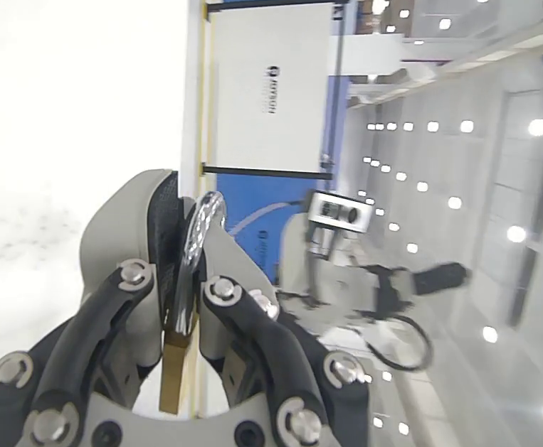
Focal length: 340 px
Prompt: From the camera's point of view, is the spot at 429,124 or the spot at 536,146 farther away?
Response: The spot at 429,124.

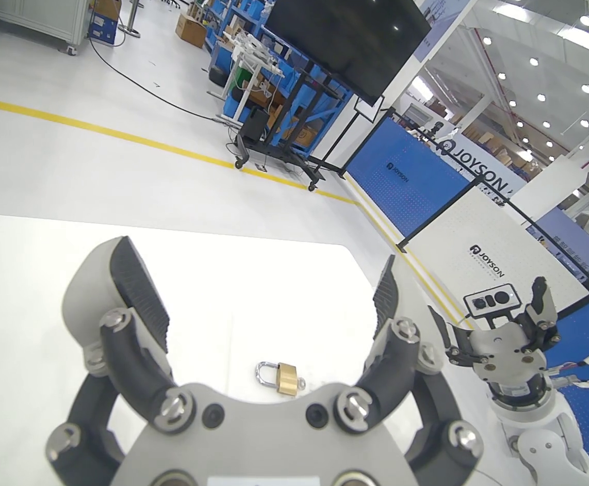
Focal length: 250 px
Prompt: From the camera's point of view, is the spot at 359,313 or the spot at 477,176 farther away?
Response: The spot at 477,176.

